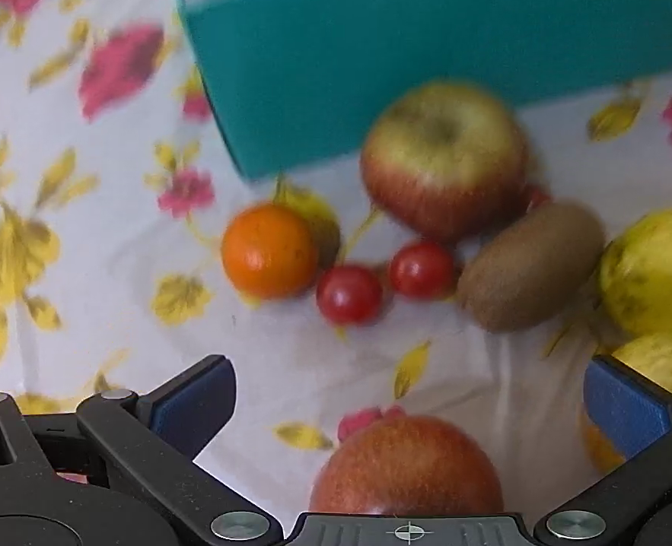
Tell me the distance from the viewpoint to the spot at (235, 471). 0.216 metres from the camera.
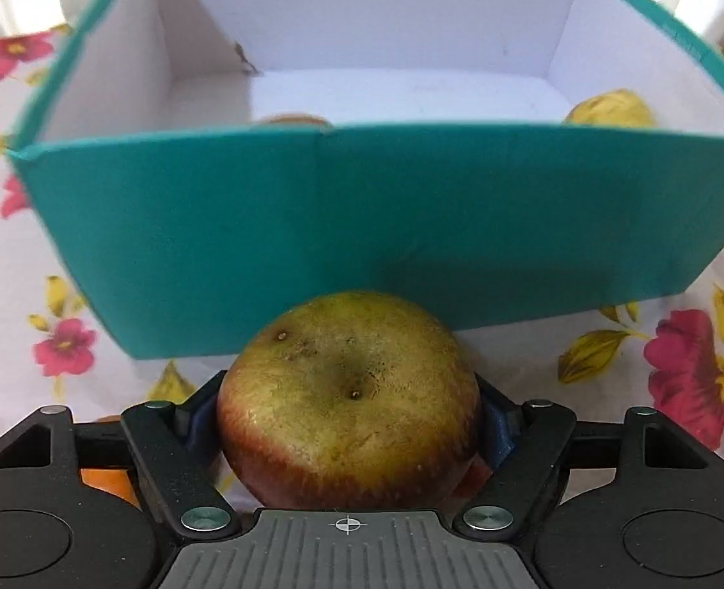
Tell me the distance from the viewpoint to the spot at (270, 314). 0.159 metres from the camera.
